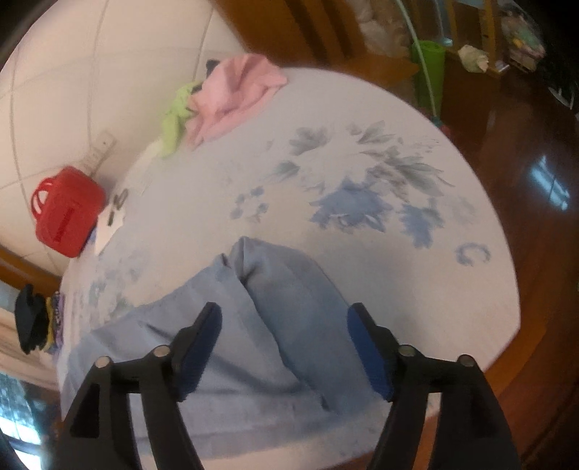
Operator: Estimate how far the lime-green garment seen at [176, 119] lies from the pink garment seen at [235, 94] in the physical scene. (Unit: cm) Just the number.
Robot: 19.9
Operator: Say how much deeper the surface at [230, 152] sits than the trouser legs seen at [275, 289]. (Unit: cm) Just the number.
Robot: 13.1
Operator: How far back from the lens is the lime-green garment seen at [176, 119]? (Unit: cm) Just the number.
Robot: 45.2
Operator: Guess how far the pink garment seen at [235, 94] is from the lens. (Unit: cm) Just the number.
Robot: 36.5
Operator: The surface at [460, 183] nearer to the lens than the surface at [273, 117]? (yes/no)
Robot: Yes
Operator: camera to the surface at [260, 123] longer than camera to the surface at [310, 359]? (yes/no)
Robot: Yes
